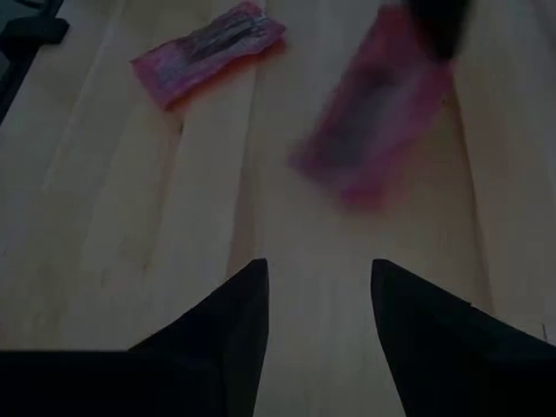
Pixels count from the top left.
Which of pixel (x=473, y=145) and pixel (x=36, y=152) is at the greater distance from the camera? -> Pixel (x=36, y=152).
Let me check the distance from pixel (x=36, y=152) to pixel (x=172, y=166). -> Roughly 10.6 centimeters.
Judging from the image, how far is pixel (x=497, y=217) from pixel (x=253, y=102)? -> Roughly 17.0 centimeters.
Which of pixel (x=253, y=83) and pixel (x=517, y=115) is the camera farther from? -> Pixel (x=253, y=83).
